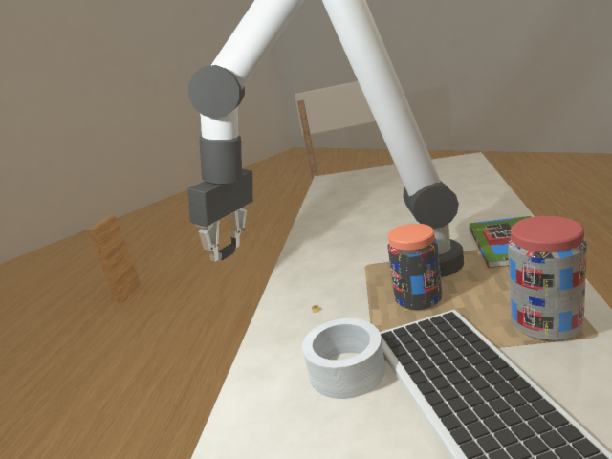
Find the distance between point column 481, row 204 and the camera.
about 105.5 centimetres
Under 30 centimetres from the camera, the keyboard at column 480, row 395?
no
What is the direct line distance between the keyboard at column 480, row 395 and the jar at column 415, row 266?
about 21.3 centimetres
Is the jar at column 415, row 266 further back in the scene than point column 153, row 332?
no
